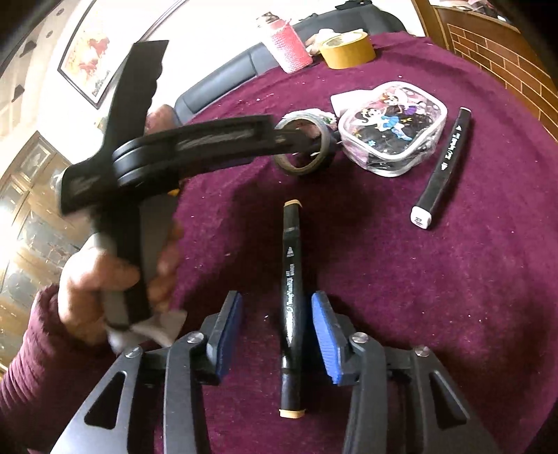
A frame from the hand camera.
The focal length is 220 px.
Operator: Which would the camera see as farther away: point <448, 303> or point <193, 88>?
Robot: point <193, 88>
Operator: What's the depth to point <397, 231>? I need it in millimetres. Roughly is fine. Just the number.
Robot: 120
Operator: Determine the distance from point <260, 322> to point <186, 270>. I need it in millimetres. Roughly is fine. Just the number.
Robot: 115
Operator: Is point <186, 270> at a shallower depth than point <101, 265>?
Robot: no
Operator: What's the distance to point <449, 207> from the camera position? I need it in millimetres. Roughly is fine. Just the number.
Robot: 105
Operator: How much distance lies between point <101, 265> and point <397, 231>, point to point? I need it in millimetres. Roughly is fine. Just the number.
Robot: 181
